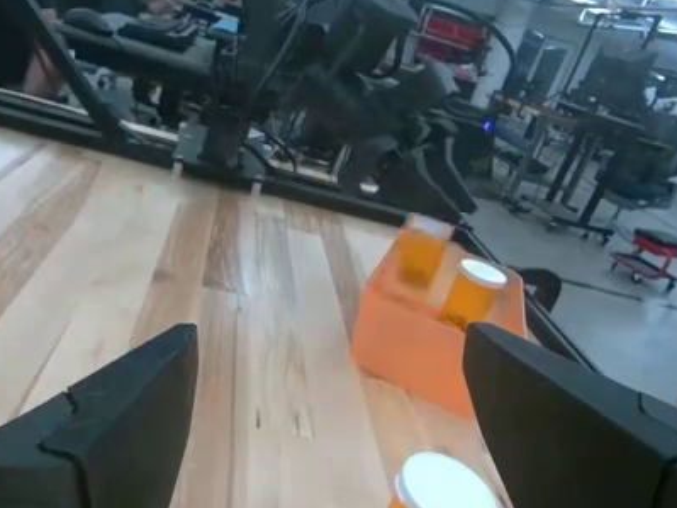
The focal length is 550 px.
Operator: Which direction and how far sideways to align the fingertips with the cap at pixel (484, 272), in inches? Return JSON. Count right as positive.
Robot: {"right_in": 7.2}
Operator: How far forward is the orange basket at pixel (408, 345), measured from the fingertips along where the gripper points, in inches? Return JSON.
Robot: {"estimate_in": 10.8}
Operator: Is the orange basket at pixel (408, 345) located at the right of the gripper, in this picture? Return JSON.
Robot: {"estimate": true}
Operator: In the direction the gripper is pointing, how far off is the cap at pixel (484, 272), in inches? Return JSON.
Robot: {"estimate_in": 15.0}
